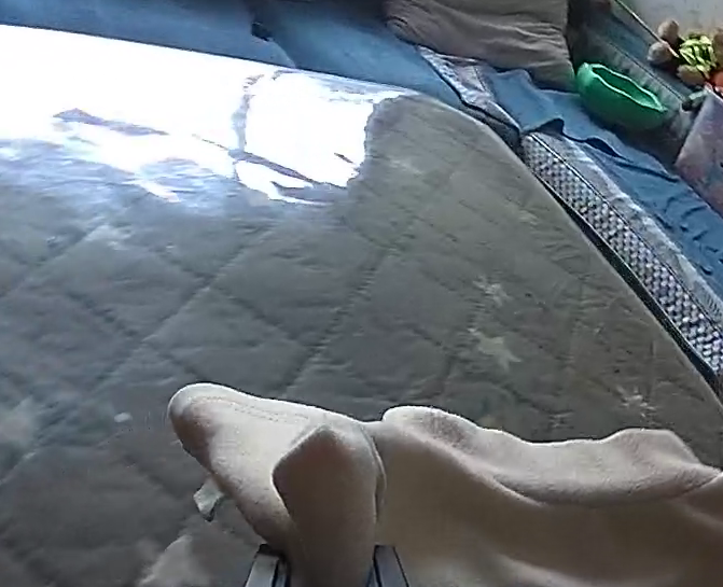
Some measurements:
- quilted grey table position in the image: (x=64, y=238)
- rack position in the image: Not in frame
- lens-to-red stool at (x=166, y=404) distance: Not visible
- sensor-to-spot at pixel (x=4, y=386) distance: 251 mm
